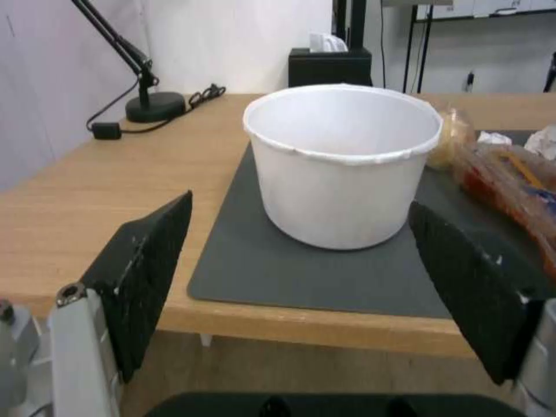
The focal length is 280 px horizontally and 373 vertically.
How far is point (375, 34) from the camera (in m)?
2.723
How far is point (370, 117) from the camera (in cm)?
40.6
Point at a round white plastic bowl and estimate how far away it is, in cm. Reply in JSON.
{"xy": [341, 168], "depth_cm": 24.5}
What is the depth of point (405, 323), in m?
0.237
